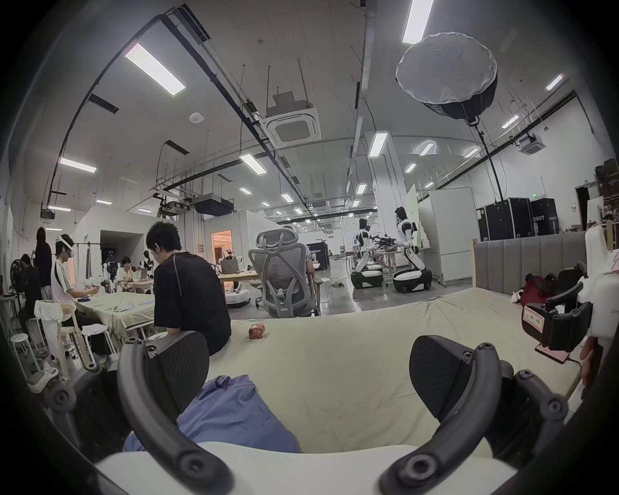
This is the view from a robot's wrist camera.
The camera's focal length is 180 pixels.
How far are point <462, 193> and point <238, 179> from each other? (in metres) roughly 6.60 m
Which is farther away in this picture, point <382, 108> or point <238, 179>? The more distant is point <238, 179>.
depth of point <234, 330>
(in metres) Maybe 1.03 m.
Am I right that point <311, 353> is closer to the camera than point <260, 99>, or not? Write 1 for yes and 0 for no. 1
